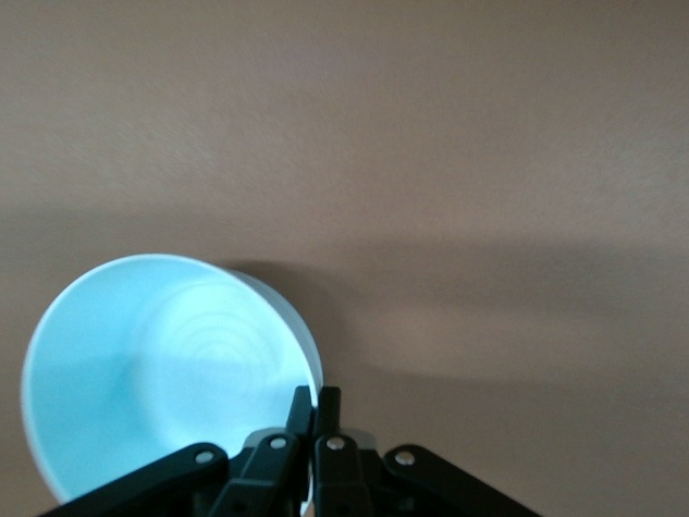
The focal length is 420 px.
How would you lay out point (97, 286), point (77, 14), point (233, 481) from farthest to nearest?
point (77, 14) → point (97, 286) → point (233, 481)

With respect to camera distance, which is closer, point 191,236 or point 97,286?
point 97,286

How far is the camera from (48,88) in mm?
188

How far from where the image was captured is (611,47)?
17.1 centimetres

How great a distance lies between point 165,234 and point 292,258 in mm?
59

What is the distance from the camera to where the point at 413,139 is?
181 mm

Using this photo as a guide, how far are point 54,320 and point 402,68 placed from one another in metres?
0.169

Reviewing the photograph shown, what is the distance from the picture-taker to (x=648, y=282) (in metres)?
0.182

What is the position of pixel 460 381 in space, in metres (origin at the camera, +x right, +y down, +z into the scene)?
(0.053, 0.056, 0.192)

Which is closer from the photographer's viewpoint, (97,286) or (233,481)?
(233,481)

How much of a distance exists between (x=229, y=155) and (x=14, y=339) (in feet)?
0.458

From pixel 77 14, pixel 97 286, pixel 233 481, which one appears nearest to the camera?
pixel 233 481

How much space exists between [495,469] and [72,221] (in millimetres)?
230

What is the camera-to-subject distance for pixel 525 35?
6.79 inches

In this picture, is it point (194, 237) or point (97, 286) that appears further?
point (194, 237)

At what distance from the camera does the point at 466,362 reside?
7.51 inches

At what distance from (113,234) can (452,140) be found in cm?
15.8

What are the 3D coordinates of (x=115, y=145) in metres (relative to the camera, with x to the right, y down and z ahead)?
(-0.103, -0.051, 0.189)

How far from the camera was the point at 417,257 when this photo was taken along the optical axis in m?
0.186

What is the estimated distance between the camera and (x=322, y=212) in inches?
7.34

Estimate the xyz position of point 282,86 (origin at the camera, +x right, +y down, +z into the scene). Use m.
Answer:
(-0.027, -0.074, 0.181)

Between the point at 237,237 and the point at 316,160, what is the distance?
0.162ft

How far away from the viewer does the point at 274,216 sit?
7.40 inches
